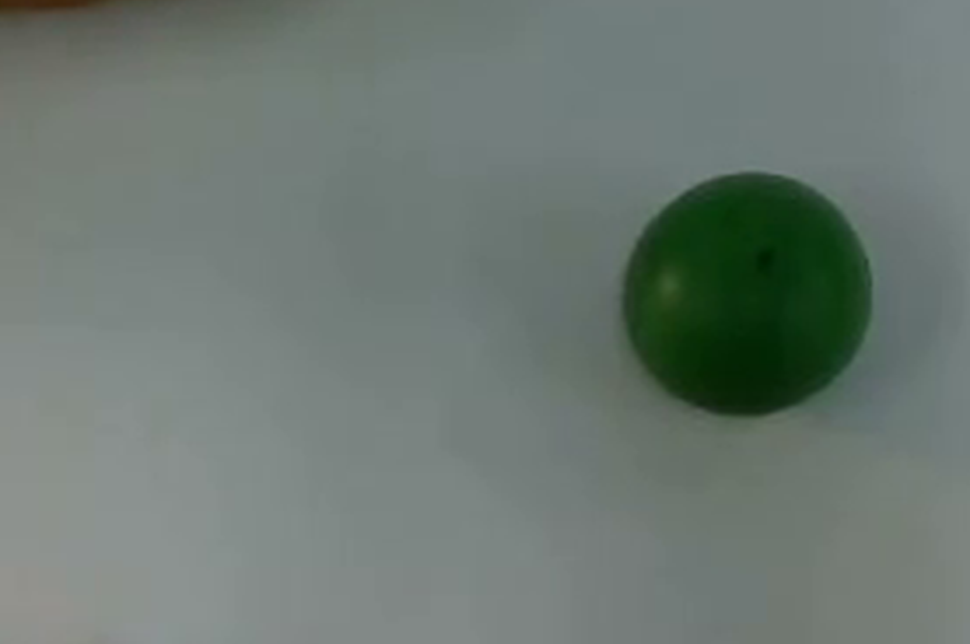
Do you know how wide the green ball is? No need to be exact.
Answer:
Approximately 0.04 m.
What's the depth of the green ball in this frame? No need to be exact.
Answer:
It's 0.37 m away.
